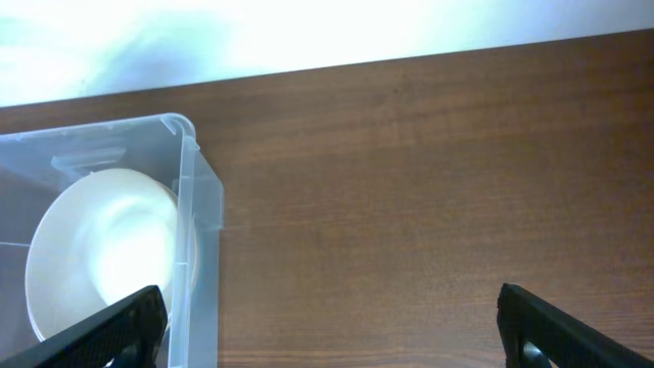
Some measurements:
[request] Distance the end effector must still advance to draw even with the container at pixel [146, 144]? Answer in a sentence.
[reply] For the fingertips to be even with the container at pixel [146, 144], the arm must advance 0.276 m.
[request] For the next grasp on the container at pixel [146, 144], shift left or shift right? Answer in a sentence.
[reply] With respect to the fingers, the container at pixel [146, 144] is located on the left.
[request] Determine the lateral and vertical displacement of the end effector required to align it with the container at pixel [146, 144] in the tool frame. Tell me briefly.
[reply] Shift 0.198 m left and 0.042 m down.
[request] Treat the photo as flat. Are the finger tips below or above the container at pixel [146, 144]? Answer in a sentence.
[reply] The finger tips appear below the container at pixel [146, 144] in the photo.
